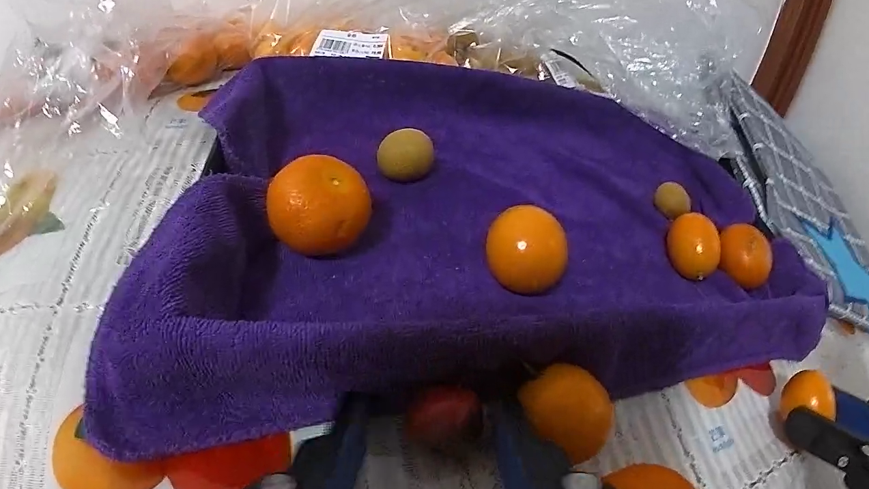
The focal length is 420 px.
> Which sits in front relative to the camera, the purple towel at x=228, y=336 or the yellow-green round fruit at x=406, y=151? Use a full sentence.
In this photo, of the purple towel at x=228, y=336 and the yellow-green round fruit at x=406, y=151, the one closer to the camera is the purple towel.
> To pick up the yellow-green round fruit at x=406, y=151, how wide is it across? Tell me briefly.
The yellow-green round fruit at x=406, y=151 measures 2.8 cm across.
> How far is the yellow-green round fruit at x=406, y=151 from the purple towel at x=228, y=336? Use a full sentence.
The actual distance between the yellow-green round fruit at x=406, y=151 and the purple towel at x=228, y=336 is close to 12.9 cm.
